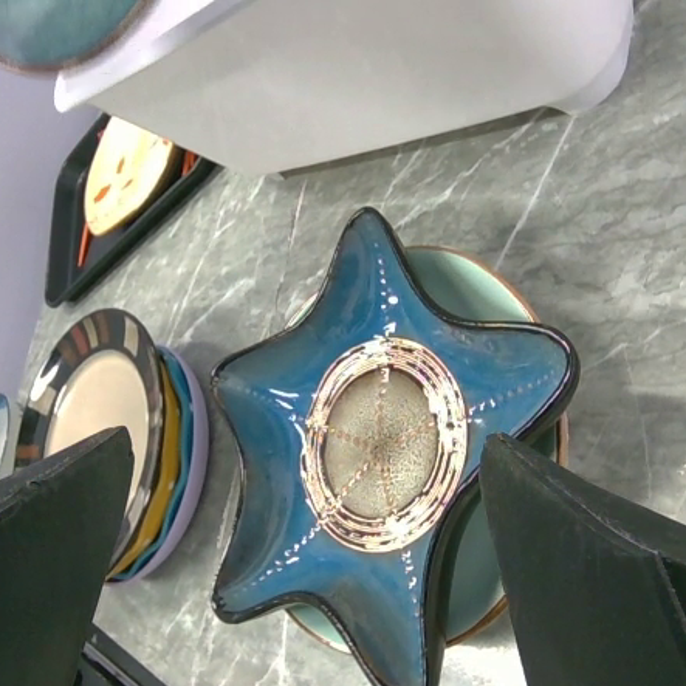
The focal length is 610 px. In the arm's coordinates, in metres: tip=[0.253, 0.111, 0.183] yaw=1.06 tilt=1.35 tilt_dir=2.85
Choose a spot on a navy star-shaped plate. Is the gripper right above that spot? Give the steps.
Navy star-shaped plate: pixel (336, 548)
Going straight down, the gripper lands at: (595, 518)
Gap right in the image: about -0.111 m
Gap up in the image: about -0.008 m
Image right, in the arm's axes = (cos(yaw), sin(yaw)) = (cos(1.06), sin(1.06)) = (0.489, 0.872)
Image up, in the arm's axes = (-sin(yaw), cos(yaw)) = (-0.872, 0.489)
Move = gap right * image right + gap up * image up = -0.111 * (0.489, 0.872) + (-0.008) * (-0.872, 0.489) = (-0.047, -0.101) m
New position = tip + move = (0.253, 0.111) + (-0.047, -0.101) = (0.206, 0.010) m
Distance to move = sqrt((-0.047)^2 + (-0.101)^2) = 0.111 m
Lined up (within 0.02 m)? 0.111 >= 0.02, so no
